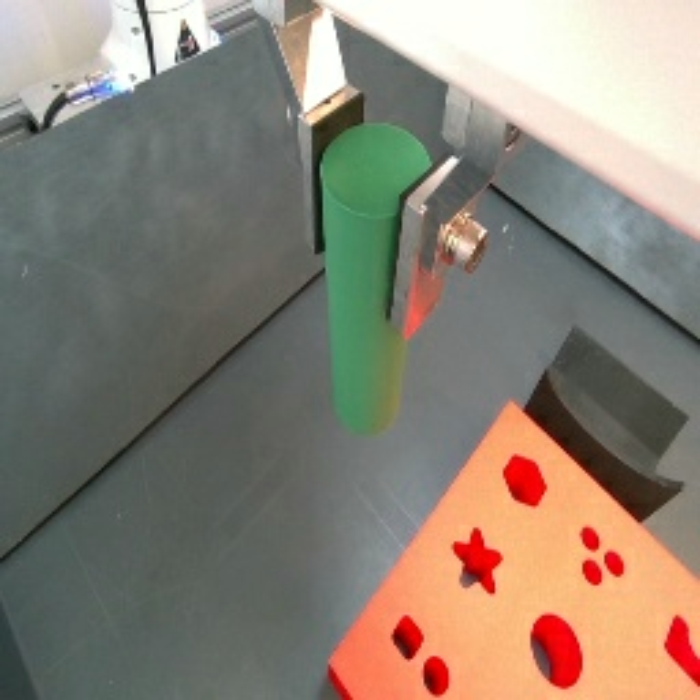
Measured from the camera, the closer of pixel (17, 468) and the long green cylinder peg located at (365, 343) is the long green cylinder peg located at (365, 343).
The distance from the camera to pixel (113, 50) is 56.4 cm.
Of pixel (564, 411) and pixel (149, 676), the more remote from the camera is pixel (564, 411).
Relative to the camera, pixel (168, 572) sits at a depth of 35.1 cm.
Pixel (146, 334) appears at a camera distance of 39.9 cm.
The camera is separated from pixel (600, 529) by 33.5 cm.
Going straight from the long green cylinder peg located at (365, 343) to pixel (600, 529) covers 29.0 cm.
